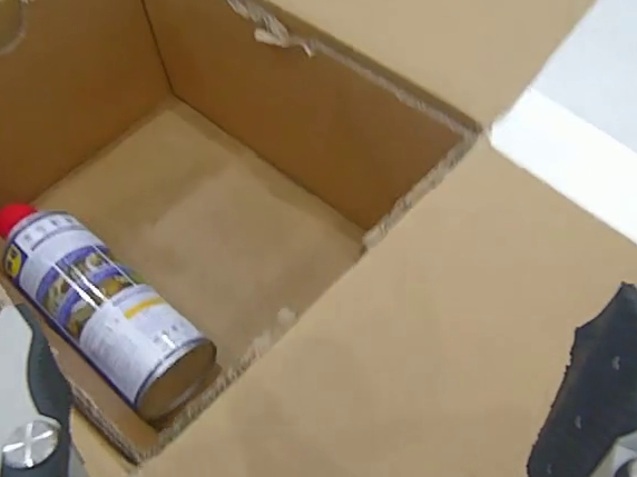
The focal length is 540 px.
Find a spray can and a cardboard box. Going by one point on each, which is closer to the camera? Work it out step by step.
Spray can: pixel (144, 348), depth ≈ 32.2 cm
Cardboard box: pixel (263, 82), depth ≈ 37.5 cm
Depths: 32.2 < 37.5
Closer to the camera: spray can
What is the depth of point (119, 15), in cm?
40.1
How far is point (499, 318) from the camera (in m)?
0.229
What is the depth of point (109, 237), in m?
0.435
